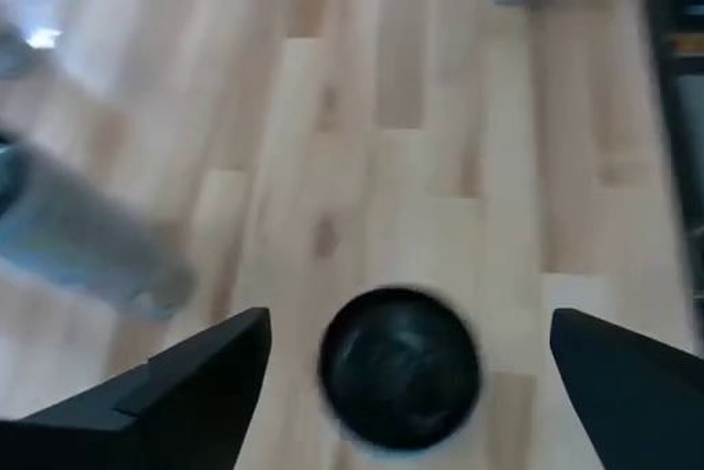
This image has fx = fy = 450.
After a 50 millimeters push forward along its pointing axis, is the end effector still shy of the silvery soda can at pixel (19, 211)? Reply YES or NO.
YES
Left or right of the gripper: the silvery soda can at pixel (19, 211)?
left
